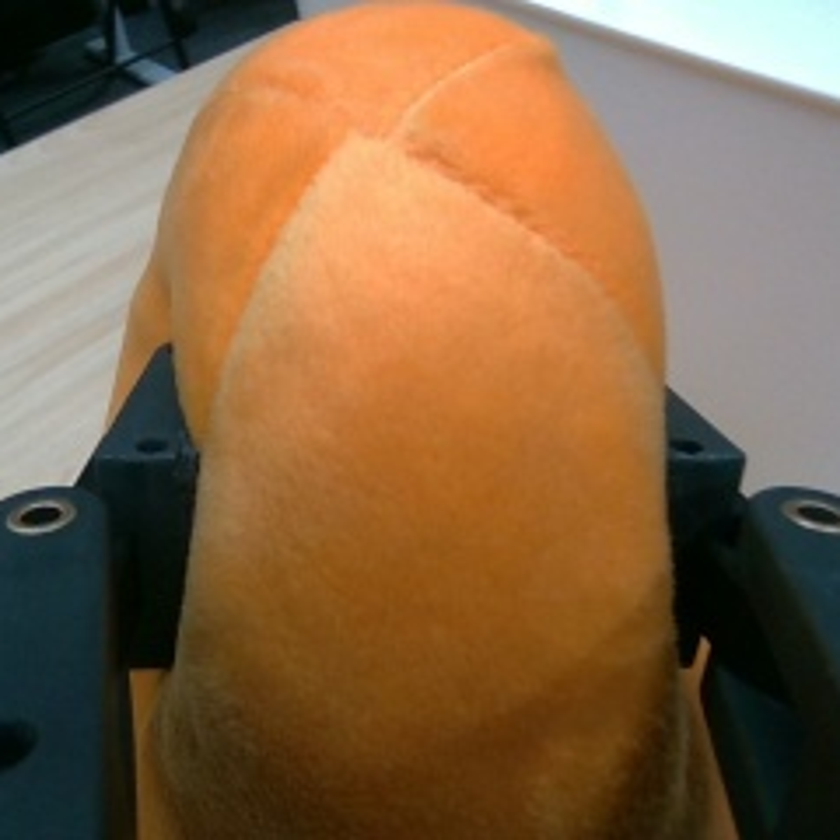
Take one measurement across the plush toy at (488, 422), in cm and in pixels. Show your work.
Physical size ≈ 4.7 cm
Edge pixels: (196, 442), (661, 411)
Size in the image = √((661 - 196)² + (442 - 411)²) = 466 px
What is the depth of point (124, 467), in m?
0.08
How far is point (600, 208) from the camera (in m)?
0.08
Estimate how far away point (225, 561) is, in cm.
7.2
